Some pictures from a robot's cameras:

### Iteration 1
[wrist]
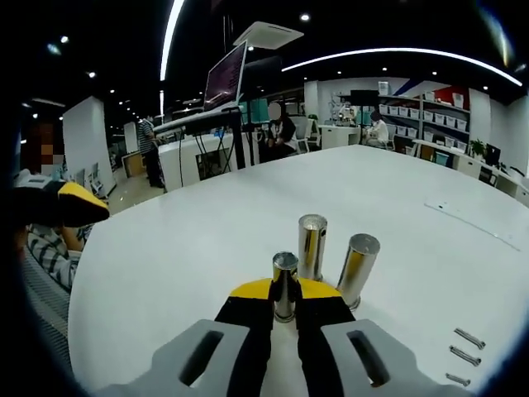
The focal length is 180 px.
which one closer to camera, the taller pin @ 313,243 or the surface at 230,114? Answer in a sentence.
Of the taller pin @ 313,243 and the surface at 230,114, the one in front from the camera's view is the taller pin @ 313,243.

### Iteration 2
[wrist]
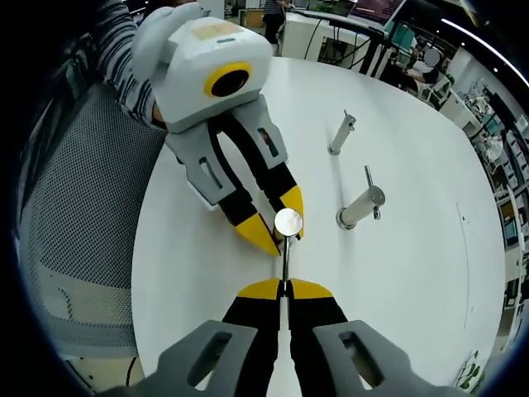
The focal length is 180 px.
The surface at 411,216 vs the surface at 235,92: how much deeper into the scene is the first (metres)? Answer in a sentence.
Taking the surface at 235,92 as the reference, the surface at 411,216 is farther away by 0.109 m.
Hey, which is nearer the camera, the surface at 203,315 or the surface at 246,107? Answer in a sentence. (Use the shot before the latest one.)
Between the surface at 246,107 and the surface at 203,315, the nearer to the camera turns out to be the surface at 203,315.
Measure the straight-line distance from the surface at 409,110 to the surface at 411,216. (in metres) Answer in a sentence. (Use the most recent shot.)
The estimated distance from the surface at 411,216 to the surface at 409,110 is 0.371 m.
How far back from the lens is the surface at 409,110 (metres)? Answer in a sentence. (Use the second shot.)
By my estimate, the surface at 409,110 is 0.342 m from the camera.
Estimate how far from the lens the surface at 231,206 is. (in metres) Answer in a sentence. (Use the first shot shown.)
The photo places the surface at 231,206 at a depth of 0.283 m.
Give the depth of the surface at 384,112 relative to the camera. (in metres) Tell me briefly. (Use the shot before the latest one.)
The surface at 384,112 is at a depth of 3.641 m.
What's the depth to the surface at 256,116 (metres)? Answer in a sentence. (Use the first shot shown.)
Along the camera's viewing axis, the surface at 256,116 is 1.568 m out.
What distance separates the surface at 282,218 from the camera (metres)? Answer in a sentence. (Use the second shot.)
The camera sees the surface at 282,218 at a depth of 0.116 m.
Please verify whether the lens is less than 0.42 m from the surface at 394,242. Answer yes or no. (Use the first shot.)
yes
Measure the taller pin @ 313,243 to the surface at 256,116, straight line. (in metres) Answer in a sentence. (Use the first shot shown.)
The distance of the taller pin @ 313,243 from the surface at 256,116 is about 1.707 m.
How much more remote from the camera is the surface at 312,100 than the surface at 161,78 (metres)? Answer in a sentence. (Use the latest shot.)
With the surface at 161,78 set to zero depth, the surface at 312,100 sits at 0.217 m.
